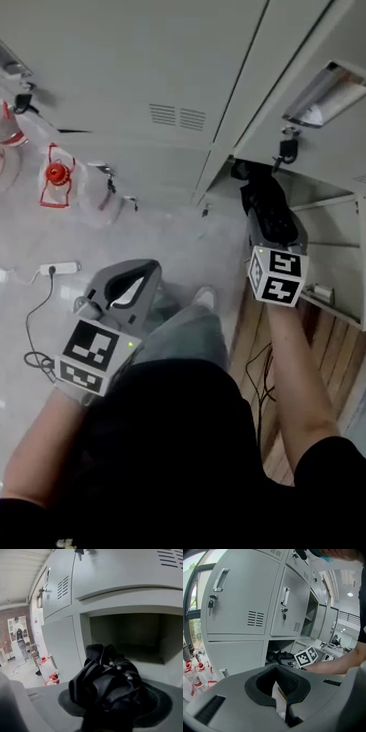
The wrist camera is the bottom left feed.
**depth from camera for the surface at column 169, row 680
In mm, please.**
104

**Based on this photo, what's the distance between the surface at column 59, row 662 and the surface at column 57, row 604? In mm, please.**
245

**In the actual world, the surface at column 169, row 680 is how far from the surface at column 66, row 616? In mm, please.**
398

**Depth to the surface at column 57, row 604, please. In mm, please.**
230

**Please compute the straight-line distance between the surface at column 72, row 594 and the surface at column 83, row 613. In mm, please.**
67

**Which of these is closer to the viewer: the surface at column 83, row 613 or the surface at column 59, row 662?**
surface at column 83, row 613

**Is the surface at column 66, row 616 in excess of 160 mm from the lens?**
Yes

